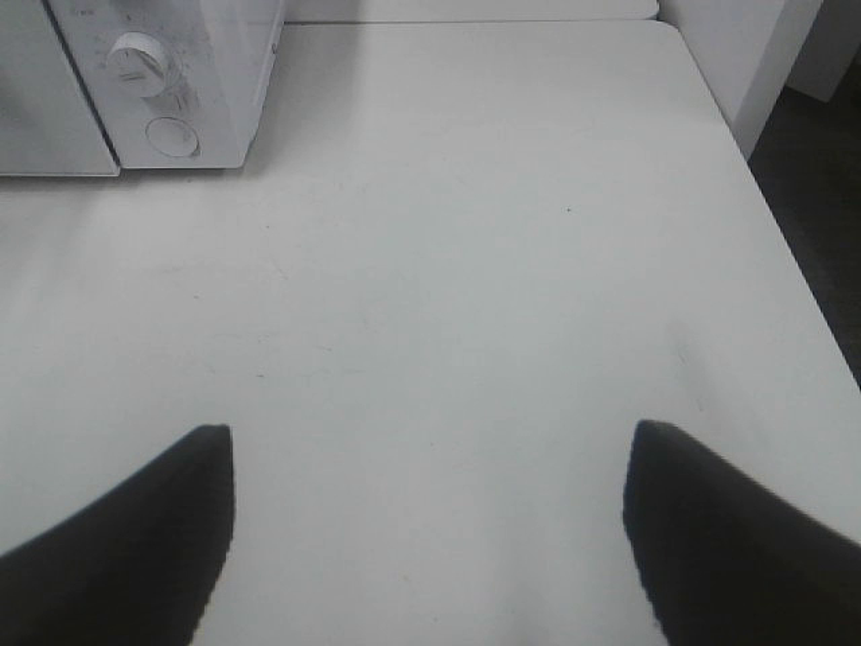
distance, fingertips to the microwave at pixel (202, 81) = 41.0 centimeters
